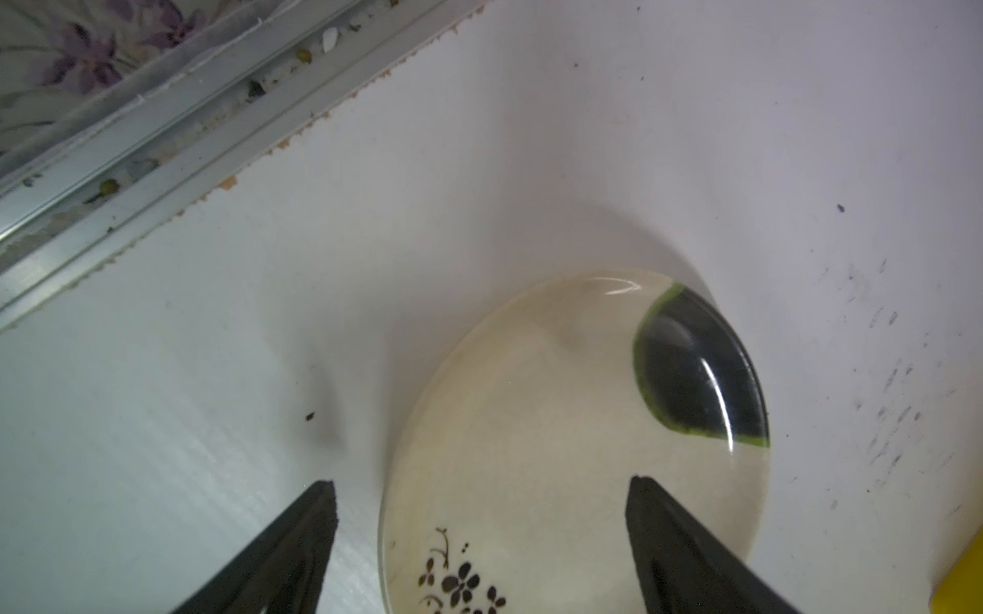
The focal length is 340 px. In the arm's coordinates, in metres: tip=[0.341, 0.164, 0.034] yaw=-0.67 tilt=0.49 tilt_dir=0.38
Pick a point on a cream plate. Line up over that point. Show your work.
Cream plate: pixel (531, 415)
Where the gripper would land: (462, 456)
Offset right in the picture ≈ 0.027 m
Offset up in the picture ≈ 0.011 m
Picture right, in the arm's axes = (cos(yaw), sin(yaw)) = (cos(-0.67), sin(-0.67)) = (0.784, -0.621)
Picture up, in the arm's axes = (-sin(yaw), cos(yaw)) = (0.621, 0.784)
Move = offset right × picture right + offset up × picture up = 0.027 × (0.784, -0.621) + 0.011 × (0.621, 0.784) = (0.028, -0.008) m
Target = tip + move = (0.341, 0.164) + (0.028, -0.008) = (0.369, 0.156) m
Length of the move = √(0.028² + (-0.008)²) = 0.029 m
Lined up to begin with (within 0.02 m)? 0.029 ≥ 0.02, so no
